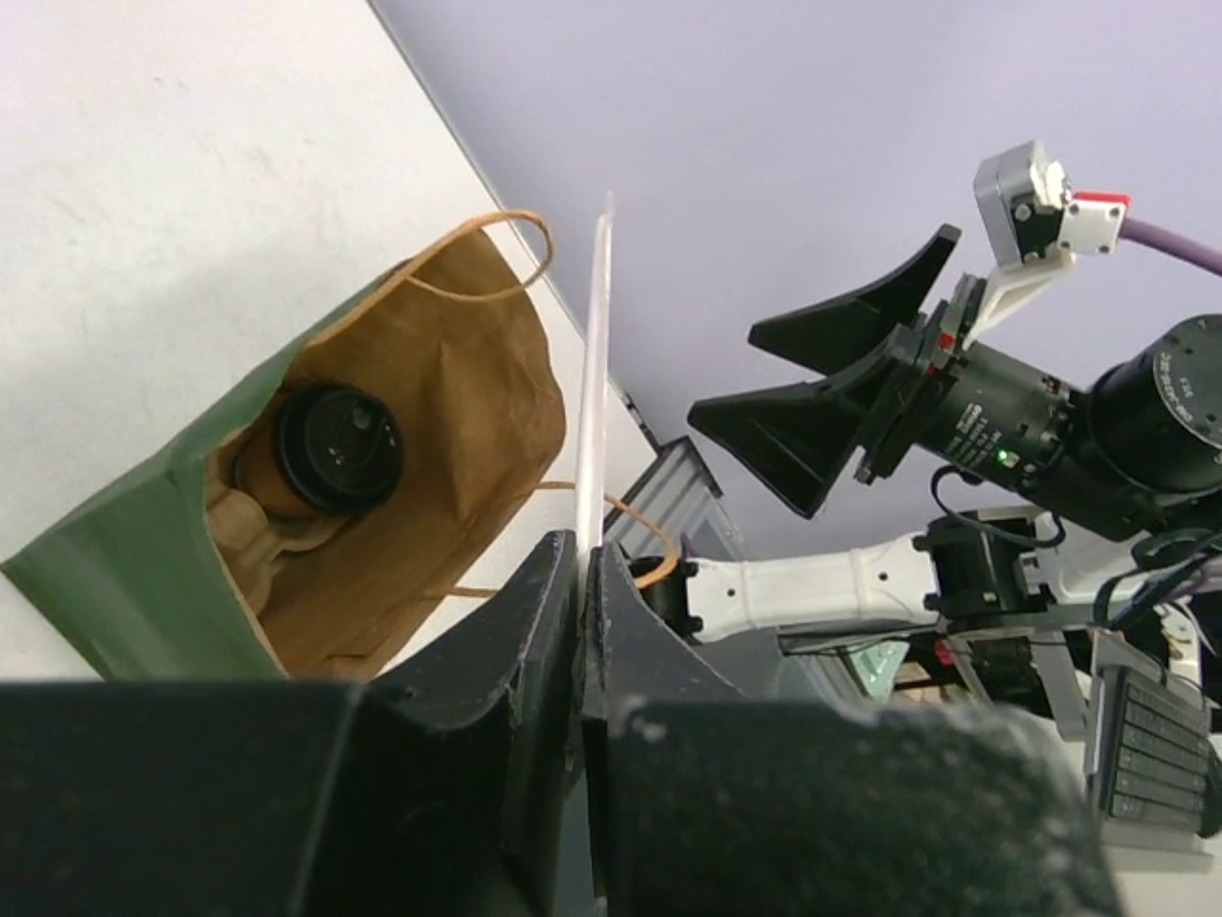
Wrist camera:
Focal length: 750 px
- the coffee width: 100 mm.
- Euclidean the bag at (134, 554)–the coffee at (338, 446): 163 mm.
